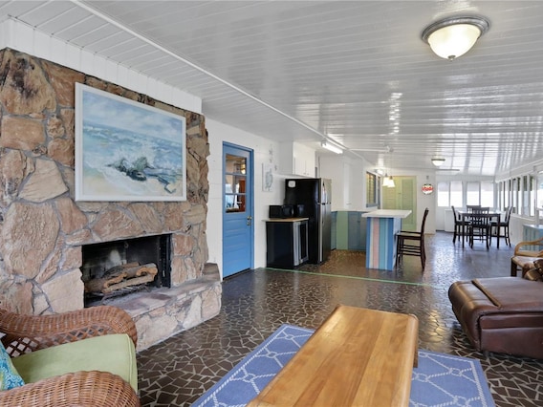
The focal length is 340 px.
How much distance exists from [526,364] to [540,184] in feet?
20.7

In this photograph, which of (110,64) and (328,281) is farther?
(328,281)

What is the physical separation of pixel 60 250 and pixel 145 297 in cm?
87

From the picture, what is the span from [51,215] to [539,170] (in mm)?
8930

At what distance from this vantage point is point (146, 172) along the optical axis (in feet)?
9.72

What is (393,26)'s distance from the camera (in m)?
2.10

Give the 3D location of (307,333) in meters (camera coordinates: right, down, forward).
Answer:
(0.32, 1.17, 3.06)

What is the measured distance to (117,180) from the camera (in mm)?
2698

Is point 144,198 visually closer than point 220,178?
Yes

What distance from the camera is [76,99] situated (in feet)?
7.93

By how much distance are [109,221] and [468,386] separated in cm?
281

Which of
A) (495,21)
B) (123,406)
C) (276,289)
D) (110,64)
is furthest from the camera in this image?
(276,289)

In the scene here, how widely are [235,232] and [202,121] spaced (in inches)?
84.5

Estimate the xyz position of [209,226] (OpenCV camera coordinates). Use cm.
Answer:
(-85, 32, 469)

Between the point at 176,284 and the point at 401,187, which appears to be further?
the point at 401,187

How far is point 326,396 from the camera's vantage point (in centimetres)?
143

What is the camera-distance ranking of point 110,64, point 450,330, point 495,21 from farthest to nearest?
1. point 450,330
2. point 110,64
3. point 495,21

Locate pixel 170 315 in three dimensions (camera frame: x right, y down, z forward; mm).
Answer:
(-884, 984, 2969)

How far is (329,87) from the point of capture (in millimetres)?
3233

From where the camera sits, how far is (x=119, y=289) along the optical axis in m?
3.05

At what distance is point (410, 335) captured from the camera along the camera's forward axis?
80.1 inches

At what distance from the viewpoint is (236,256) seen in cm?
535

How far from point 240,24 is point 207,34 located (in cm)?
27
